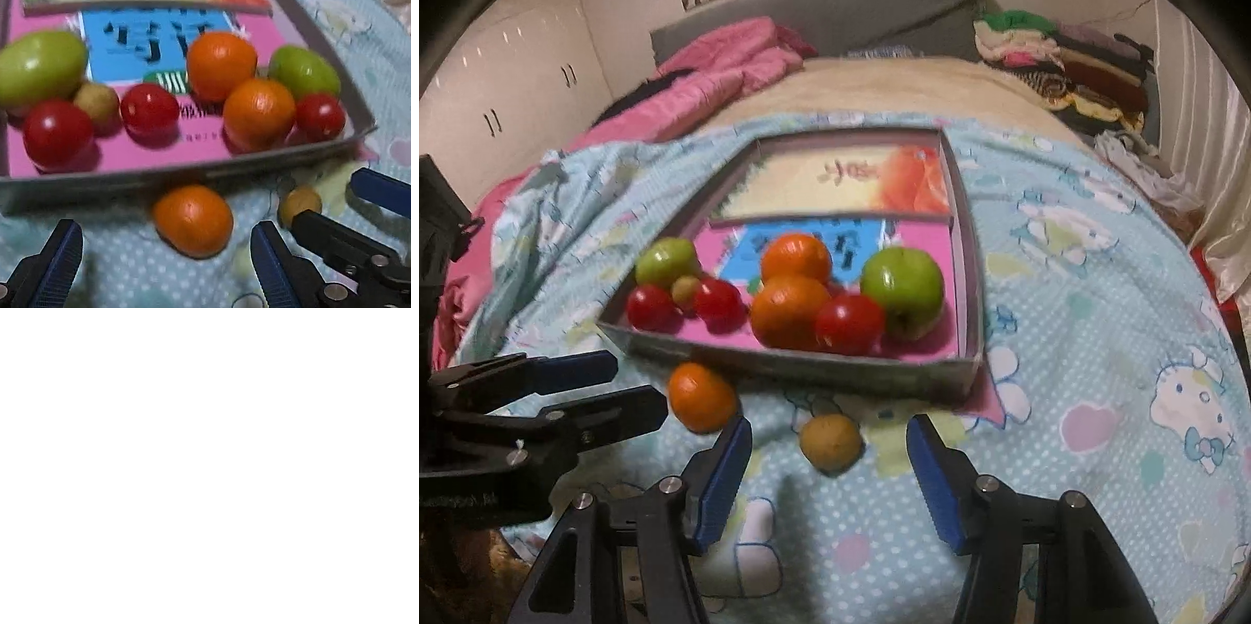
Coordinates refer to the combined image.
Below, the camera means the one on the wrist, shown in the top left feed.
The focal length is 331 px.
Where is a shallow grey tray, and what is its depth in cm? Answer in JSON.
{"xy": [122, 183], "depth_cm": 13.4}
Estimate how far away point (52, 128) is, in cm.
12.9
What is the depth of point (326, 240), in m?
0.129
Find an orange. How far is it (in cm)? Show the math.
Position in the image: (193, 219)
Edge pixels: (171, 246), (218, 194)
Size in pixels = sqrt((218 - 171)**2 + (246 - 194)**2) = 70 px
True size ~ 3.2 cm
Depth = focal length * true size / size in pixels = 331 * 3.2 / 70 = 15.1 cm
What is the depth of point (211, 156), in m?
0.175
